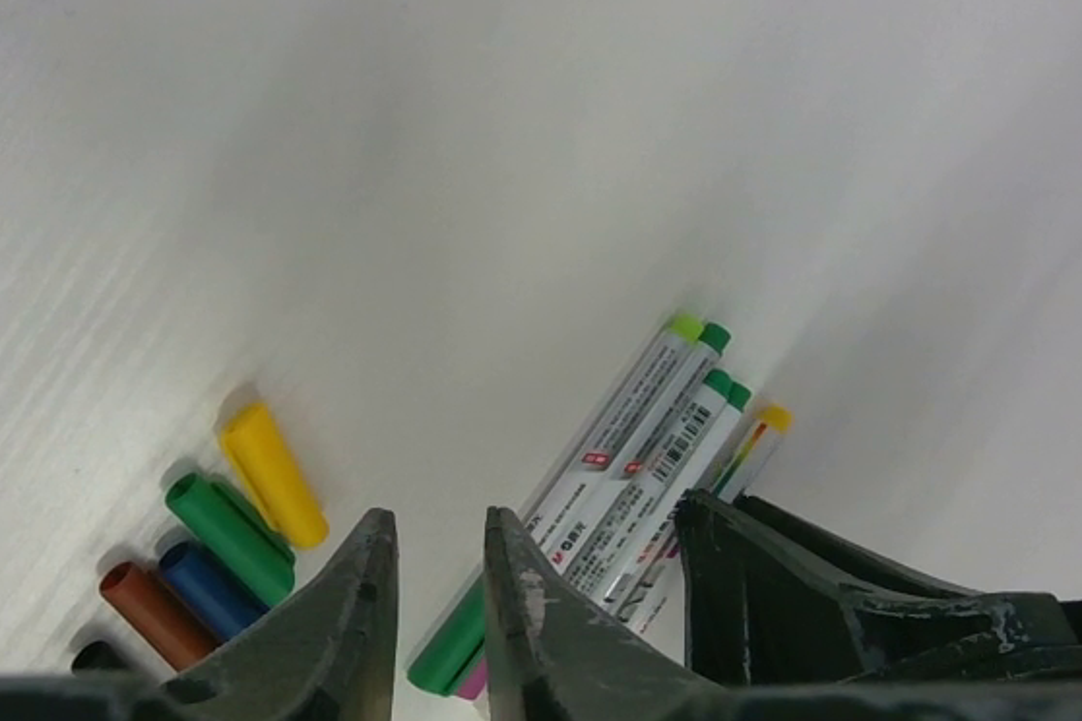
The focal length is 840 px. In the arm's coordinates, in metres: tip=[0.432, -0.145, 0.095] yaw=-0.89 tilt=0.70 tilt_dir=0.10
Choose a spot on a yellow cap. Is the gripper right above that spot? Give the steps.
Yellow cap: at (253, 442)
Going straight down, the gripper lands at: (309, 405)
Error right in the picture ~ -0.017 m
Error up in the picture ~ -0.005 m
Picture right, in the arm's axes = (cos(yaw), sin(yaw)) = (cos(-0.89), sin(-0.89)) = (0.629, -0.777)
Picture up, in the arm's axes = (-sin(yaw), cos(yaw)) = (0.777, 0.629)
Move = error right * picture right + error up * picture up = -0.017 * (0.629, -0.777) + (-0.005) * (0.777, 0.629) = (-0.015, 0.010) m
New position = tip + move = (0.432, -0.145) + (-0.015, 0.010) = (0.417, -0.135) m
Distance to move = sqrt((-0.015)**2 + 0.010**2) = 0.018 m
Lined up (within 0.02 m)? 0.018 < 0.02, so yes
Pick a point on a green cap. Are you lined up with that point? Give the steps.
Green cap: at (687, 326)
Going straight down, the gripper lands at: (309, 405)
Error right in the picture ~ 0.118 m
Error up in the picture ~ 0.011 m
Picture right, in the arm's axes = (cos(yaw), sin(yaw)) = (cos(-0.89), sin(-0.89)) = (0.629, -0.777)
Picture up, in the arm's axes = (-sin(yaw), cos(yaw)) = (0.777, 0.629)
Move = error right * picture right + error up * picture up = 0.118 * (0.629, -0.777) + 0.011 * (0.777, 0.629) = (0.083, -0.085) m
New position = tip + move = (0.432, -0.145) + (0.083, -0.085) = (0.515, -0.230) m
Distance to move = sqrt(0.083**2 + (-0.085)**2) = 0.119 m
Lined up (within 0.02 m)? 0.119 >= 0.02, so no
